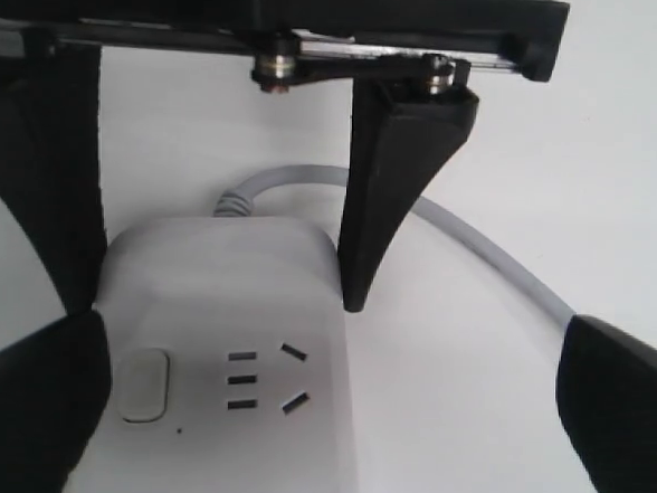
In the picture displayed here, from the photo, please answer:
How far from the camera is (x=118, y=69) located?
22.6 centimetres

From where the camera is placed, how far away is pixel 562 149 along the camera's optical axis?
0.784 ft

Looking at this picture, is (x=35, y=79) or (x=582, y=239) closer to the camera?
(x=35, y=79)

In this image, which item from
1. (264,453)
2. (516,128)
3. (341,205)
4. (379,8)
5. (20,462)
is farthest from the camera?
(516,128)

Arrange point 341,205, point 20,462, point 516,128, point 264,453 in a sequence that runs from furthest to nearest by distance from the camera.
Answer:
1. point 516,128
2. point 341,205
3. point 264,453
4. point 20,462

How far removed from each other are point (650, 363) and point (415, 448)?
0.10 metres

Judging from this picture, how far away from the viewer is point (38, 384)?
9.6cm

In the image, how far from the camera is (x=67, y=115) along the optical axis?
0.14 meters

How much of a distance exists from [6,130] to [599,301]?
0.659 ft

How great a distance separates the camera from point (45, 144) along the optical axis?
12.7cm

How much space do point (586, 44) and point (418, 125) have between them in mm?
187

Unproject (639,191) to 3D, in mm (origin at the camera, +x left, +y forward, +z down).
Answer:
(-132, 235, -23)

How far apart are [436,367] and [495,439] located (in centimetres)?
2.9

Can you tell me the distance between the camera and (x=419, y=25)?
0.12 m

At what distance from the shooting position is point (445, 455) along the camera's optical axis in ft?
0.59

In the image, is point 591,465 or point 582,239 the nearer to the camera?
point 591,465

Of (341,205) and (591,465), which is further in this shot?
(341,205)

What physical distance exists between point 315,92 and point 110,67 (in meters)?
0.09

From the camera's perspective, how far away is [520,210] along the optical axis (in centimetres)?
22.3

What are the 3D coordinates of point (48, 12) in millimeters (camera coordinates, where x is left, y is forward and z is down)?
(61, 120, -51)

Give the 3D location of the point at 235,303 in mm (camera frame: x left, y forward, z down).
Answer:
(28, 163, 17)

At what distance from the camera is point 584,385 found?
0.11 meters

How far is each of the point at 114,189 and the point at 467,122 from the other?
13.5 centimetres
